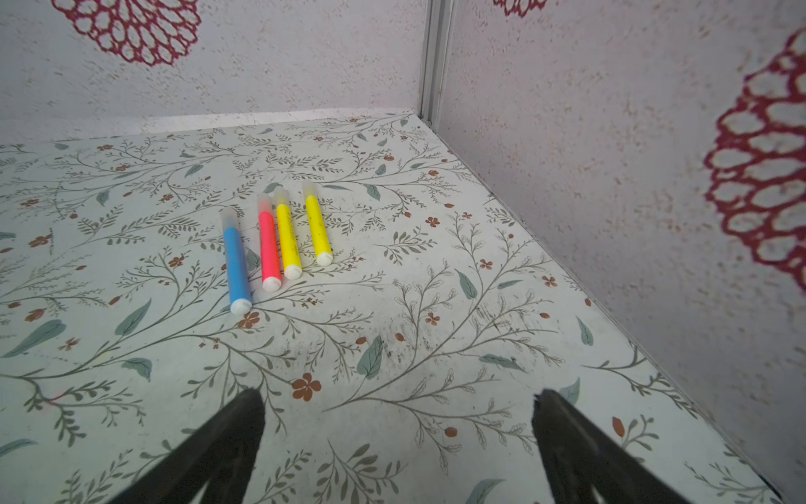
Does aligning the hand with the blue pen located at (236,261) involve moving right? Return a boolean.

False

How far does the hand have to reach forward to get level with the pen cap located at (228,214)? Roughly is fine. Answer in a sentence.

The pen cap located at (228,214) lies ahead of the gripper tips, along the gripper axis, by 23 cm.

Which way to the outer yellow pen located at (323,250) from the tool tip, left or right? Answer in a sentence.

From the hand's current position, the outer yellow pen located at (323,250) is to the left.

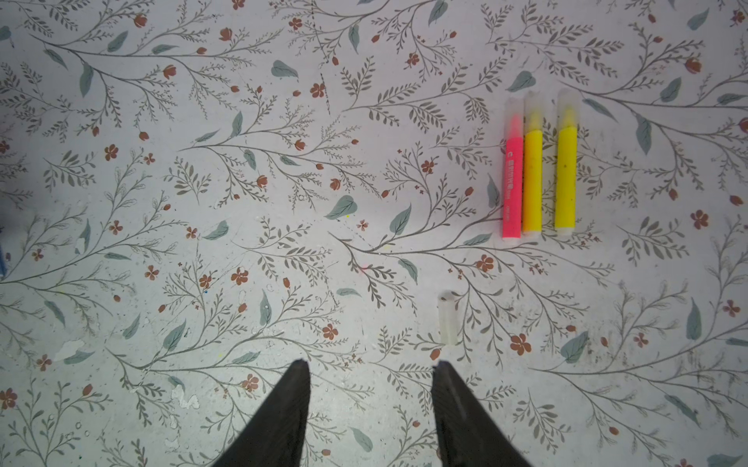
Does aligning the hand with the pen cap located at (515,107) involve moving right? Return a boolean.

True

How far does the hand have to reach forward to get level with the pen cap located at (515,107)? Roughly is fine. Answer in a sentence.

The pen cap located at (515,107) lies ahead of the gripper tips, along the gripper axis, by 23 cm.

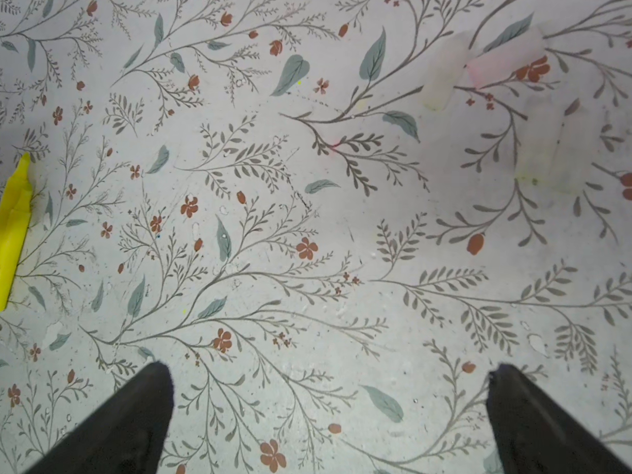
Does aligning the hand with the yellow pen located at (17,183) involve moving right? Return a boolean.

False

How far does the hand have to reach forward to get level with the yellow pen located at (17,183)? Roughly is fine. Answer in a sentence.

The yellow pen located at (17,183) lies ahead of the gripper tips, along the gripper axis, by 25 cm.

